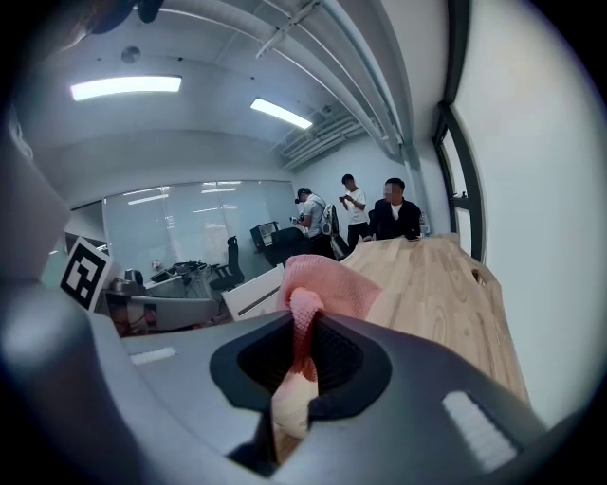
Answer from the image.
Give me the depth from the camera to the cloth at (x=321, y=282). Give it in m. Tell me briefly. Around 0.12 m.
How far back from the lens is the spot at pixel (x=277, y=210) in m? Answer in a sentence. Its depth is about 3.77 m.
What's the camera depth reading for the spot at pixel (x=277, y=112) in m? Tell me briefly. About 1.72 m.
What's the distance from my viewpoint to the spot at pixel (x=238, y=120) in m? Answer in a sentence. The camera is 2.25 m from the spot at pixel (x=238, y=120).
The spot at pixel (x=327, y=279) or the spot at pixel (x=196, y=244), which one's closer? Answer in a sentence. The spot at pixel (x=327, y=279) is nearer.
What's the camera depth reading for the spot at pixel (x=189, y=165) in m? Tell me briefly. Looks like 2.16 m.
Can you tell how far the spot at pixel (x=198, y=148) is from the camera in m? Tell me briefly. Estimated at 2.26 m.
